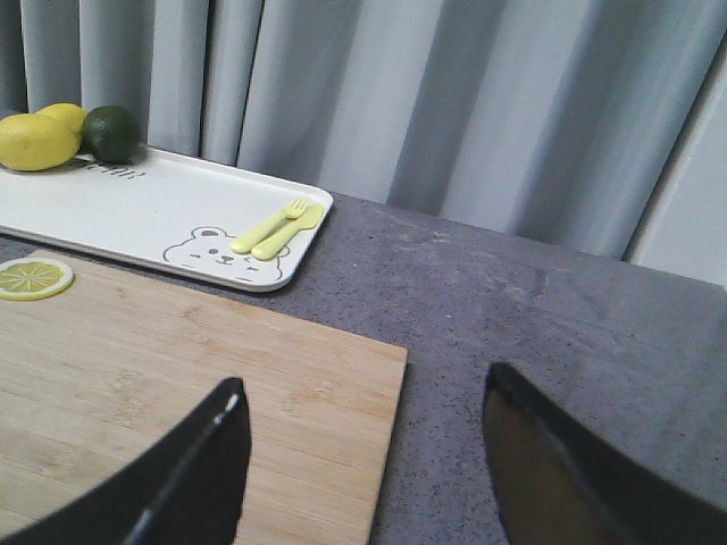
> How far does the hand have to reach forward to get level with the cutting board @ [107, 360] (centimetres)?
The cutting board @ [107, 360] is 22.9 cm ahead.
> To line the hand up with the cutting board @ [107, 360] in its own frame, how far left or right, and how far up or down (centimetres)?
Shift 17.3 cm to the left and 12.4 cm down.
